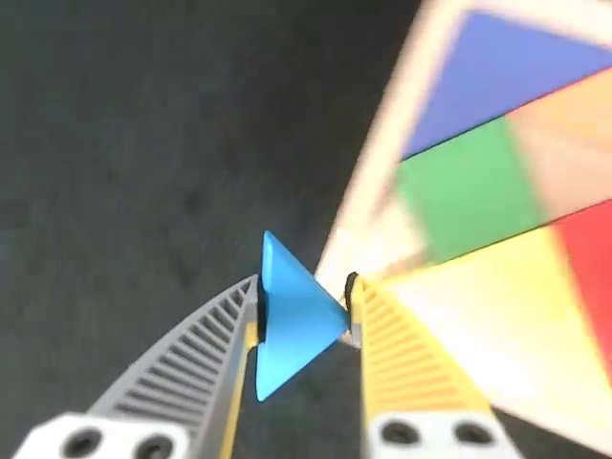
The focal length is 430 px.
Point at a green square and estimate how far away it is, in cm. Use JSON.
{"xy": [466, 186], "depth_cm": 14.2}
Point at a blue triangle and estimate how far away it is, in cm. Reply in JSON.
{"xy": [502, 64], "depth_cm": 13.3}
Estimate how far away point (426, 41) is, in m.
0.138
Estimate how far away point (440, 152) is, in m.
0.142
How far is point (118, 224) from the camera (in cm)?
17.7
